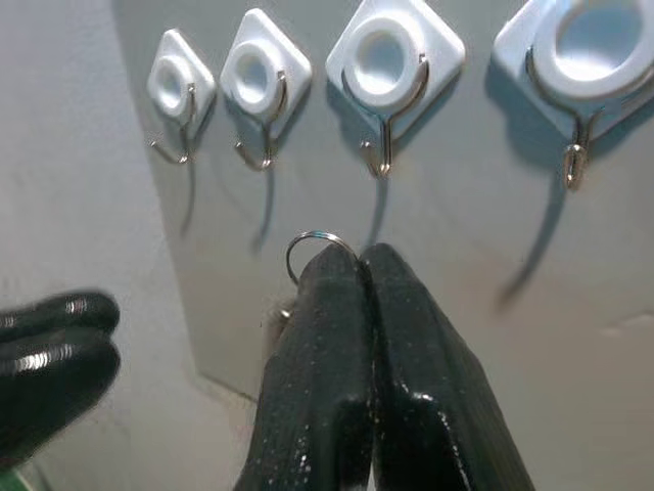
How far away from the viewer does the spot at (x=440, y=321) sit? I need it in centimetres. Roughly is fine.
7
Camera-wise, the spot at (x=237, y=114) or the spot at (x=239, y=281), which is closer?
spot at (x=237, y=114)
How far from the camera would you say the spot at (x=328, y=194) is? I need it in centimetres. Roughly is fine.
19
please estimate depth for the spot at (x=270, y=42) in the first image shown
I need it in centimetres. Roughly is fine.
17
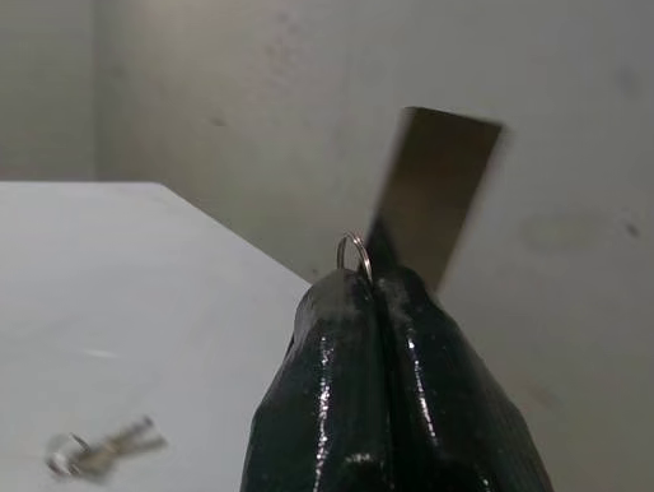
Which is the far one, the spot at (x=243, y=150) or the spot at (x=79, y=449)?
spot at (x=243, y=150)
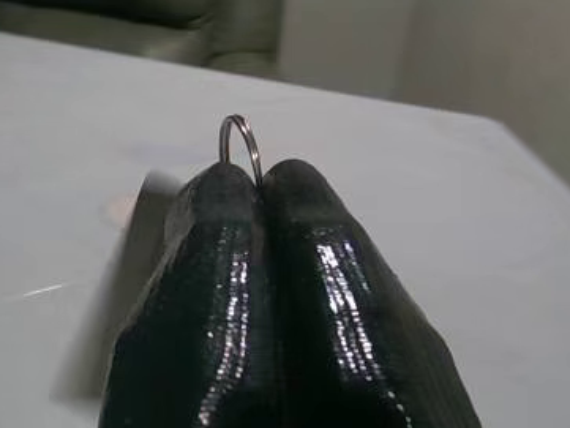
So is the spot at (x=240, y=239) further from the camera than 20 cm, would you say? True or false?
false
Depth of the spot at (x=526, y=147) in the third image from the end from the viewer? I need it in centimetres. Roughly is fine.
13
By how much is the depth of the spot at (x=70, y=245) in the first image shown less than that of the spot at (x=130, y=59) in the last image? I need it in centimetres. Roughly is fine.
43
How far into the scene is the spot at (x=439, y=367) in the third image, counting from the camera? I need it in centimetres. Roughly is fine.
7
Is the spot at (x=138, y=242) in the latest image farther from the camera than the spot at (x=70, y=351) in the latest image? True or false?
true
